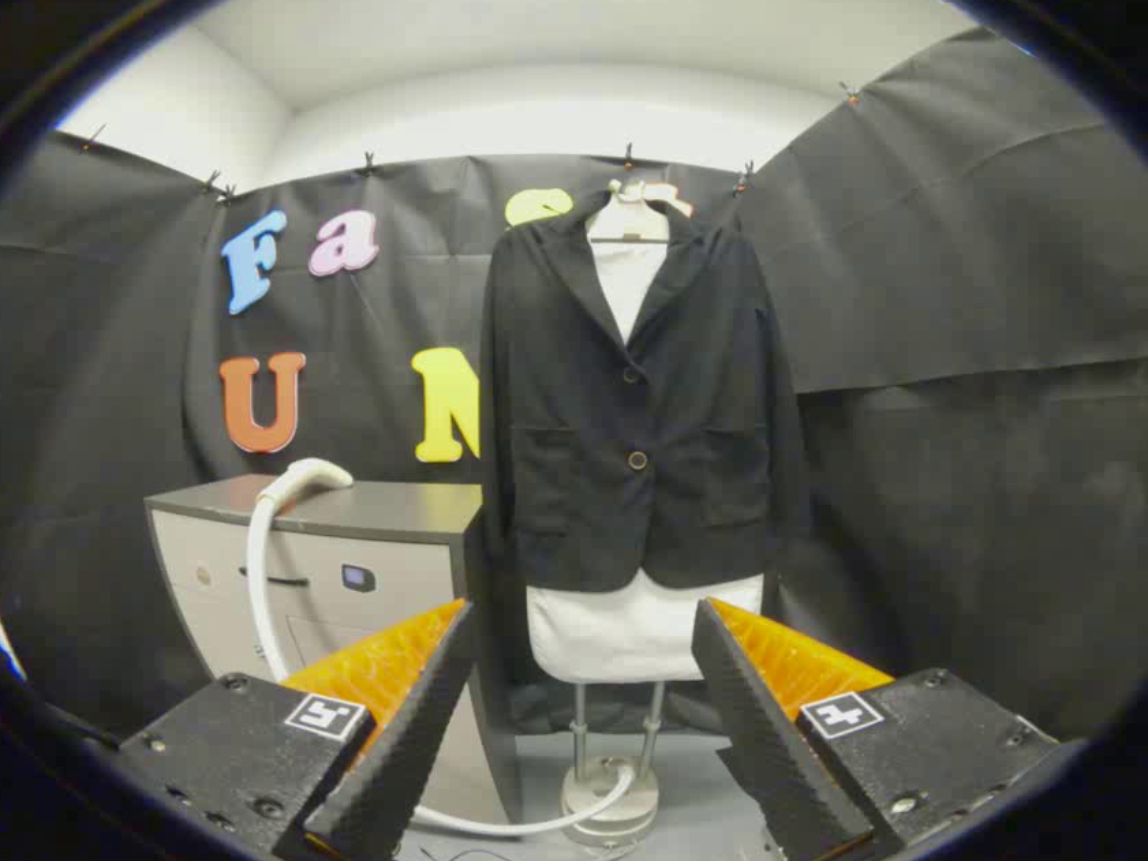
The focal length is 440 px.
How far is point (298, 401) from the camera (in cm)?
96.5
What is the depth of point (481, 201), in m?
1.012
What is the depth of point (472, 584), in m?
0.490
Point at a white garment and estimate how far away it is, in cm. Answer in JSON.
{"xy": [608, 635], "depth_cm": 55.3}
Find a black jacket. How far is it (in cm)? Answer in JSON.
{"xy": [643, 446], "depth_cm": 54.9}
